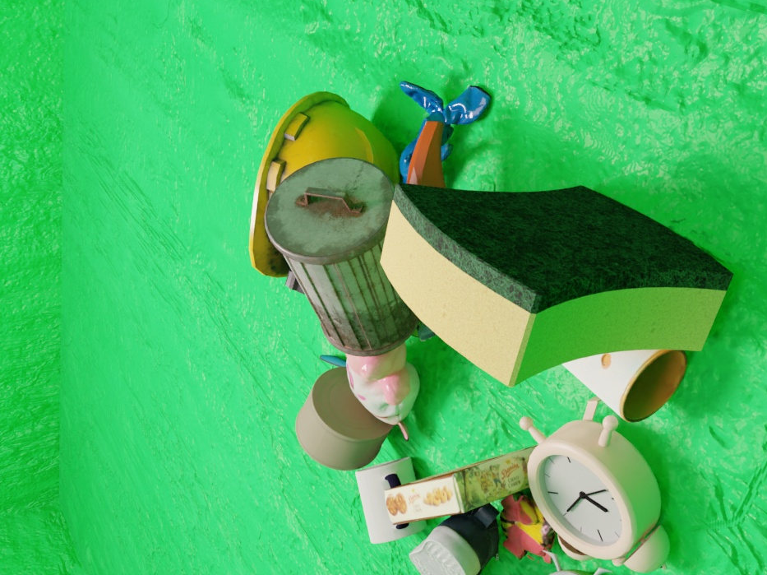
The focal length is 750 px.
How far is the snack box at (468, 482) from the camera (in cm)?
83.9
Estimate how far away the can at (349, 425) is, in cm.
105.6
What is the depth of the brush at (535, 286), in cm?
63.9
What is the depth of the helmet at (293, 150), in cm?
97.3
